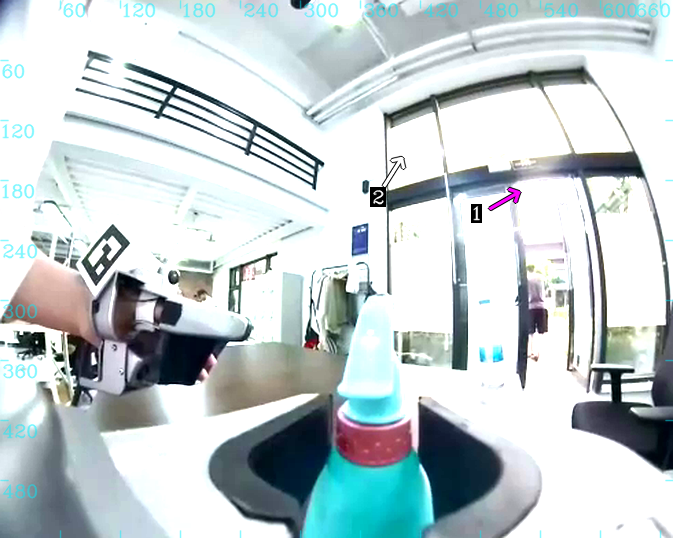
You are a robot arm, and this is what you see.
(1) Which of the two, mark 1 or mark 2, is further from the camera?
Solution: Mark 2
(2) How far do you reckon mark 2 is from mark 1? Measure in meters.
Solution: Around 1.78 meters
